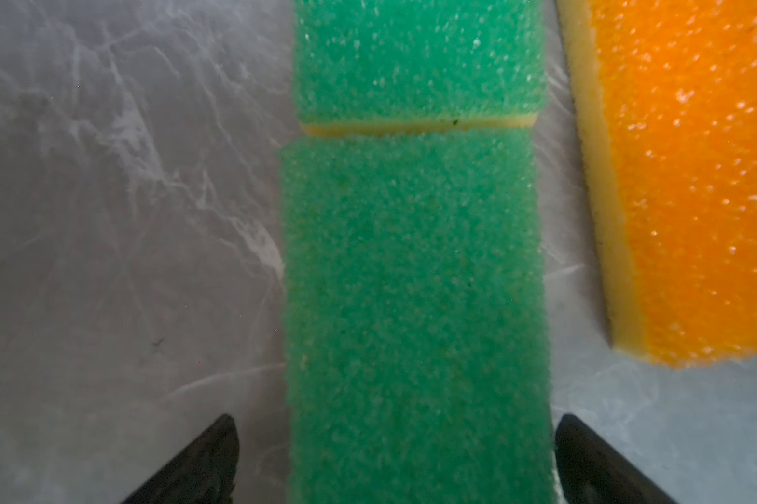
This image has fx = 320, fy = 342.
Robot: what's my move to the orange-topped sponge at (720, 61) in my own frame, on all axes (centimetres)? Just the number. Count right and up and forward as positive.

(8.5, 9.1, 3.3)

